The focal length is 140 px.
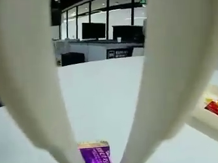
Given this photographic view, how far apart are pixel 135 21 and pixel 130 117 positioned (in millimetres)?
3654

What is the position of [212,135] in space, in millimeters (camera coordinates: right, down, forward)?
(169, 76, 163)

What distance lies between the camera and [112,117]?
21.0cm

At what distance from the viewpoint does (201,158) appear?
12.4 centimetres

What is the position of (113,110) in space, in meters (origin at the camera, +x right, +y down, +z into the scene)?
(0.009, 0.049, 0.232)

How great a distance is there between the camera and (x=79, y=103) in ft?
0.821

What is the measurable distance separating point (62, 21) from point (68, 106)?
218.03 inches

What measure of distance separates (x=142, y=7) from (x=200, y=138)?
371.5 centimetres

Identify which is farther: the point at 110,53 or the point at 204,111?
the point at 110,53

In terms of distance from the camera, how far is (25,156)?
0.399 ft

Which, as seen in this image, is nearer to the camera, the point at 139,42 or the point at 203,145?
the point at 203,145

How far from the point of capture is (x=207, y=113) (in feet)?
0.557

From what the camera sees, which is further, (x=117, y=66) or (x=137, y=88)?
(x=117, y=66)

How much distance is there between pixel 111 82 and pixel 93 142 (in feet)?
0.802

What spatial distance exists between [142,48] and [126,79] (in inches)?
91.47

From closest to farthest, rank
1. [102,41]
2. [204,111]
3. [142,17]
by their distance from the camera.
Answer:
[204,111] < [102,41] < [142,17]

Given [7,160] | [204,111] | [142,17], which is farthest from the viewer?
[142,17]

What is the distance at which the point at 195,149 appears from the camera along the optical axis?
5.46 inches

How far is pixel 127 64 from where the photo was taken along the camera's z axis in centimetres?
59.5

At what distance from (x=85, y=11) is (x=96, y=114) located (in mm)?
5102

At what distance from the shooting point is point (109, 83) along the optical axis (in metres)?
0.358

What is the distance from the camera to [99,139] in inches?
6.39

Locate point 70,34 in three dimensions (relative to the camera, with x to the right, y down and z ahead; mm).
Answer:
(-1480, -1883, 5073)
